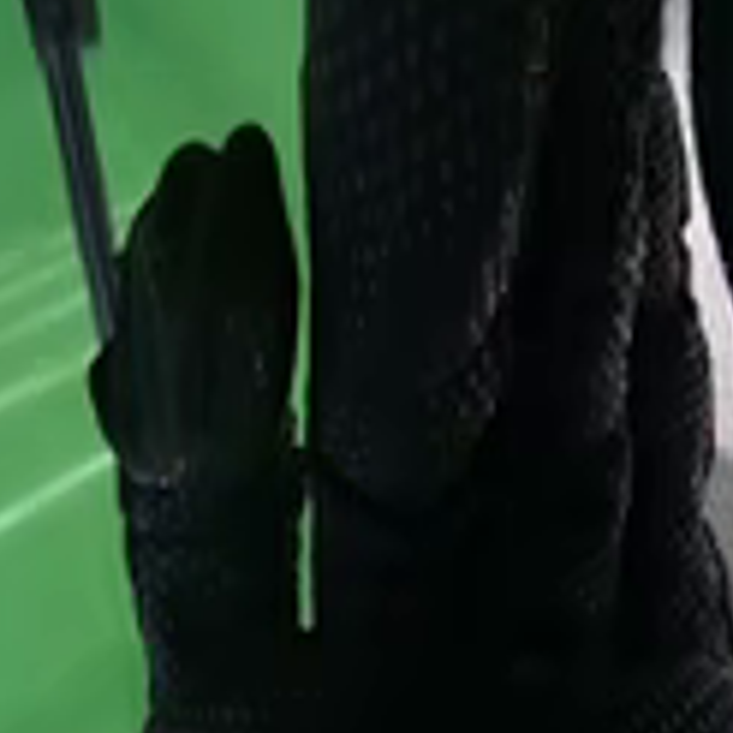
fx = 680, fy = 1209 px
What's the camera's distance to point [68, 426]? Reply in plain English.
Answer:
Roughly 124 centimetres.
I'm checking: point [74, 360] further than 90 centimetres from the camera?
Answer:
yep
Tell me if point [32, 575] is nearer to the camera than 300 centimetres.
Answer:
yep
point [14, 432] vs point [86, 146], which is further away
Reply in plain English.
Answer:
Probably point [14, 432].
Point [14, 432] from point [86, 146], distance? Reply in plain English.
Answer:
approx 93 centimetres
Depth estimate for point [235, 80], please. Reply in plain English.
Answer:
120 centimetres.
Please verify whether the lens is less than 76 centimetres from point [110, 581].
Answer:
nope
